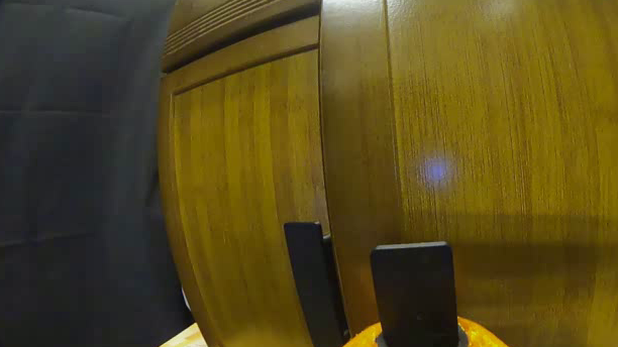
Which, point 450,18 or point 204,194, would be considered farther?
point 204,194

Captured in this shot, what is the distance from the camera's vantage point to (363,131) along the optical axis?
0.516ft

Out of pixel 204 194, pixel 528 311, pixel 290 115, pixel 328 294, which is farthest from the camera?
pixel 204 194

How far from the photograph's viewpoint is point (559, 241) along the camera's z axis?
0.14 metres

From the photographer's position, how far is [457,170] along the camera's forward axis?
152 mm

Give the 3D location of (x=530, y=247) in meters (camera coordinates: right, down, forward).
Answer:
(0.118, 0.047, 0.143)

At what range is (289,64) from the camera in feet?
0.88

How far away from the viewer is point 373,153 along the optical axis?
0.16 meters

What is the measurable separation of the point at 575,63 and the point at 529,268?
141mm

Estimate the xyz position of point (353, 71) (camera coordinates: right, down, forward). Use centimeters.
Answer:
(2.0, -5.9, 15.7)

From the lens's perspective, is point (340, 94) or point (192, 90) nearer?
point (340, 94)

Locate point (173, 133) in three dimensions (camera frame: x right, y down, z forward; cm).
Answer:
(-16.7, -5.2, 36.5)

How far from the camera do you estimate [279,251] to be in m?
0.28

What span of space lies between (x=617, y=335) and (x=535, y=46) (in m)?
0.22

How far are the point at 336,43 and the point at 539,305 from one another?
205mm

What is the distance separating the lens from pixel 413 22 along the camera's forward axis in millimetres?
152

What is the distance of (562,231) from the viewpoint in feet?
0.45

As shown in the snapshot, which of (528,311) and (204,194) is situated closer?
(528,311)

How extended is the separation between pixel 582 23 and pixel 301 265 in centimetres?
26.9

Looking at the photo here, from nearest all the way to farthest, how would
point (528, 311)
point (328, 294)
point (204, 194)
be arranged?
point (528, 311) < point (328, 294) < point (204, 194)

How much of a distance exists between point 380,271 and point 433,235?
5.9 cm

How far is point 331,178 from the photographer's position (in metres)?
0.16

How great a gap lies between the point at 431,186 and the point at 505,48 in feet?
0.31
